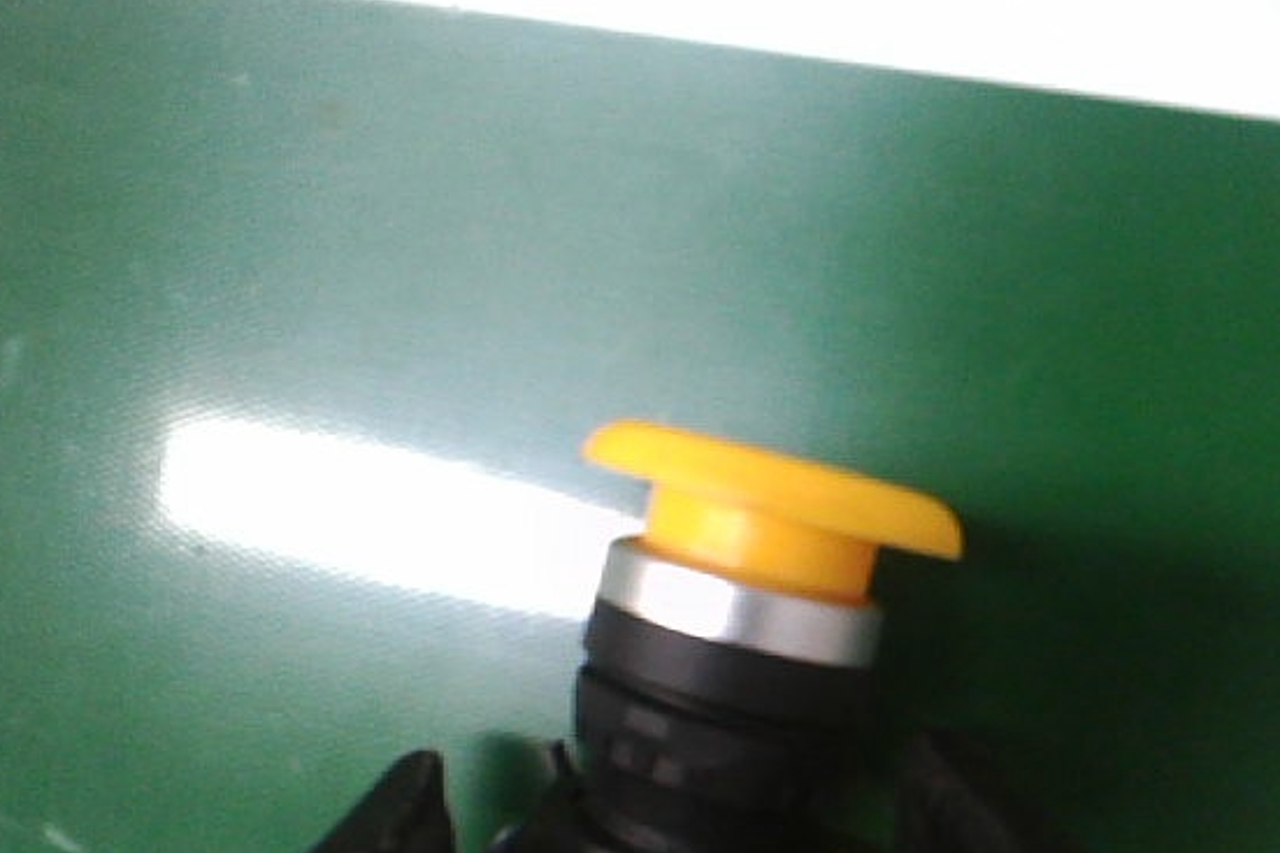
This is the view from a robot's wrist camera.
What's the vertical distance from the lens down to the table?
It's 135 millimeters up.
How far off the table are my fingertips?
I'd estimate 18 millimeters.
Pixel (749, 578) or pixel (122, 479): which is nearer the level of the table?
It's pixel (122, 479).
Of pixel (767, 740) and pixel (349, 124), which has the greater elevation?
Pixel (767, 740) is higher.
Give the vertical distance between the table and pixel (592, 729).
Its height is 31 millimeters.
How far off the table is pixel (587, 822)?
It's 31 millimeters up.
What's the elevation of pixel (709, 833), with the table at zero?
Its height is 34 millimeters.
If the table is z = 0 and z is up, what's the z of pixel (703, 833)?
Its height is 34 millimeters.
